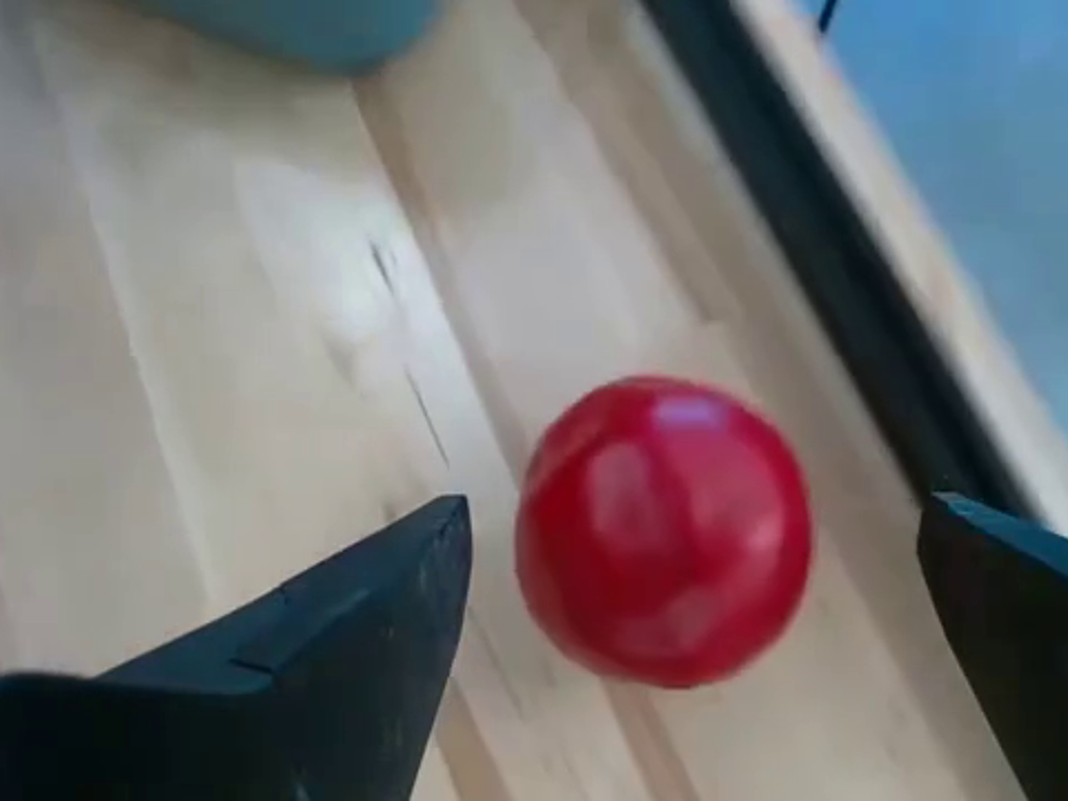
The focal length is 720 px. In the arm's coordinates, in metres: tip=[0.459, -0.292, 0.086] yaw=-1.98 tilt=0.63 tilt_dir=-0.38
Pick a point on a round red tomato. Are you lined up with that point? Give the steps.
Round red tomato: at (664, 512)
Going straight down, the gripper lands at: (705, 532)
Offset right in the image ≈ -0.007 m
Offset up in the image ≈ 0.004 m
Image right, in the arm's axes = (cos(yaw), sin(yaw)) = (cos(-1.98), sin(-1.98)) = (-0.398, -0.917)
Image up, in the arm's axes = (-sin(yaw), cos(yaw)) = (0.917, -0.398)
Move = offset right × image right + offset up × image up = -0.007 × (-0.398, -0.917) + 0.004 × (0.917, -0.398) = (0.006, 0.005) m
Goal = tip + move = (0.459, -0.292) + (0.006, 0.005) = (0.465, -0.287) m
Length of the move = √(0.006² + 0.005²) = 0.008 m
Lined up (within 0.02 m)? 0.008 < 0.02, so yes
